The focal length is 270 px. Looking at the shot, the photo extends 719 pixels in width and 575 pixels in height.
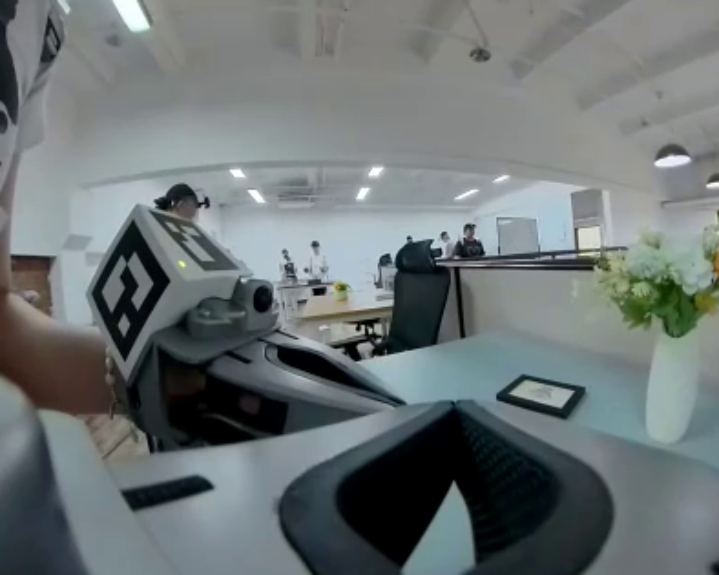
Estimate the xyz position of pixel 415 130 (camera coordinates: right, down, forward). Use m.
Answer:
(0.561, -1.862, 2.954)

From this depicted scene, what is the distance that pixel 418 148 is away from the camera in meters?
2.990

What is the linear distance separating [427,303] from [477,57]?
2.295 metres

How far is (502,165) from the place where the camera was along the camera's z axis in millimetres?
3122

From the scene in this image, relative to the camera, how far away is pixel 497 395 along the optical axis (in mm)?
496

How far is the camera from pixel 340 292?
2.431 m

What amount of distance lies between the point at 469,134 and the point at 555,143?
4.987 feet

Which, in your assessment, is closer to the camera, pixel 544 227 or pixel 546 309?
pixel 546 309

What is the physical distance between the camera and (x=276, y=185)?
5.308 meters

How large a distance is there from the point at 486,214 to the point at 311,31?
13.082 feet

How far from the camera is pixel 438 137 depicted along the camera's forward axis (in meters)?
2.991

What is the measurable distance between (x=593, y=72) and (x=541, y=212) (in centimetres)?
275.9

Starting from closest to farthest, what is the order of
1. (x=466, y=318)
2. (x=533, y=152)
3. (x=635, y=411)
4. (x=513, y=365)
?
(x=635, y=411), (x=513, y=365), (x=466, y=318), (x=533, y=152)

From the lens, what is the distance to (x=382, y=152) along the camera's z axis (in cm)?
295.6

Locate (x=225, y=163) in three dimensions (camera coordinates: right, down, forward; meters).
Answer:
(-1.443, -1.225, 2.771)

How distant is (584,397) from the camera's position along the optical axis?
40.4 centimetres

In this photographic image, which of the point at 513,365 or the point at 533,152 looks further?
the point at 533,152

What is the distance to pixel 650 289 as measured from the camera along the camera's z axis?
0.194 metres

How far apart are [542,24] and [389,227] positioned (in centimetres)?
412.3

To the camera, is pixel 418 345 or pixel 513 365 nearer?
pixel 513 365

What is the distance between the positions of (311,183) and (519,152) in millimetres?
3759

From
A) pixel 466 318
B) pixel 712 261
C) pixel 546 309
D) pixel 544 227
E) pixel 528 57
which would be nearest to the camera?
pixel 712 261

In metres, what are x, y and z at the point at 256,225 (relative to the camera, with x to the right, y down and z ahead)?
(-2.023, -1.158, 5.461)
